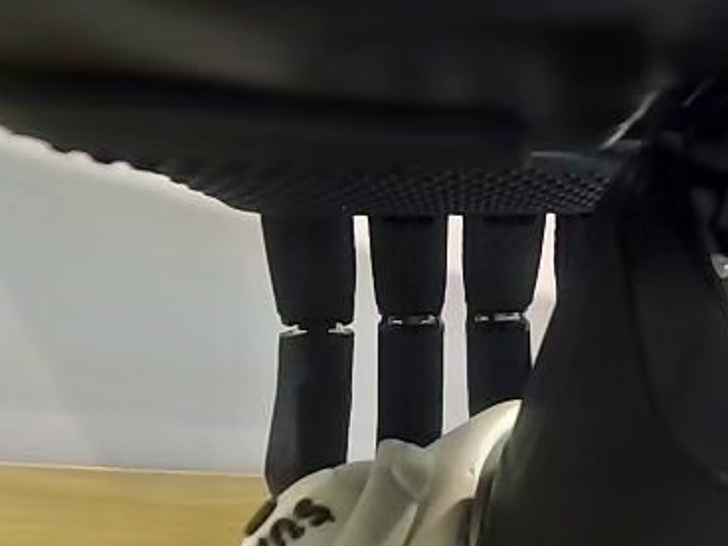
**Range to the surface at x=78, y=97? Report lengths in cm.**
Around 6.0 cm.

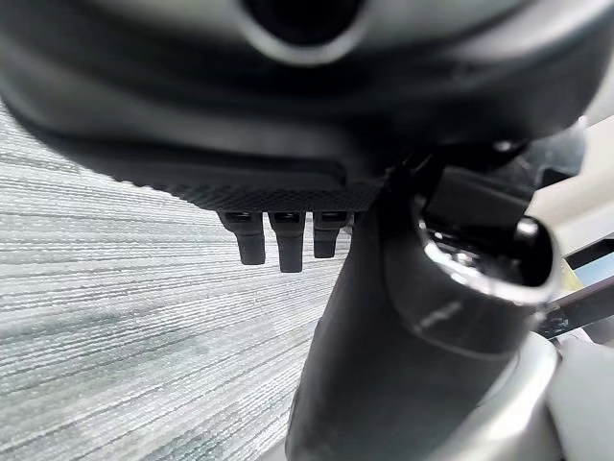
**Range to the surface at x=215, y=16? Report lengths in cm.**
Around 4.0 cm.

